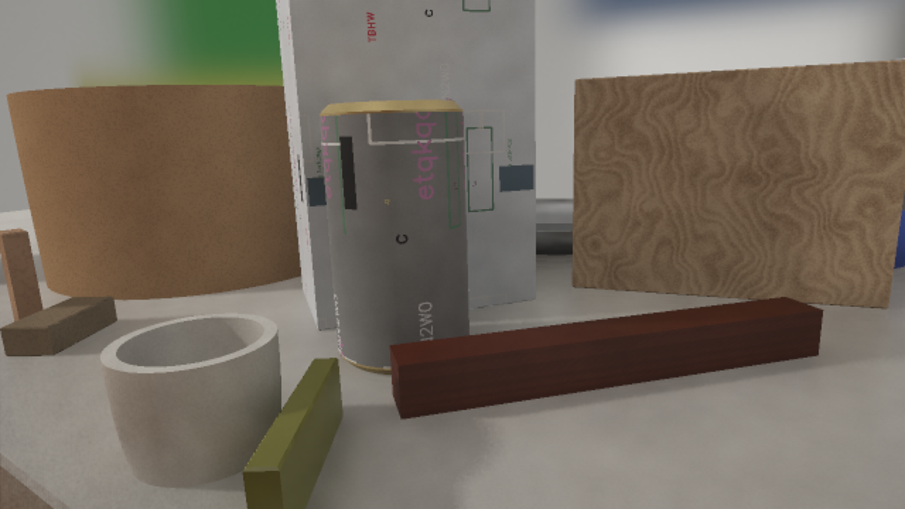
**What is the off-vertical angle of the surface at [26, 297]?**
0 deg

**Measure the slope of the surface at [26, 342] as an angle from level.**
90 deg

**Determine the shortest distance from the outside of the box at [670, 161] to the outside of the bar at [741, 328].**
7 cm

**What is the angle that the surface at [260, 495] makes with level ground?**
90 deg

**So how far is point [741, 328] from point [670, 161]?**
13 cm

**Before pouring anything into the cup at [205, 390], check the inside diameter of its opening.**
5 cm

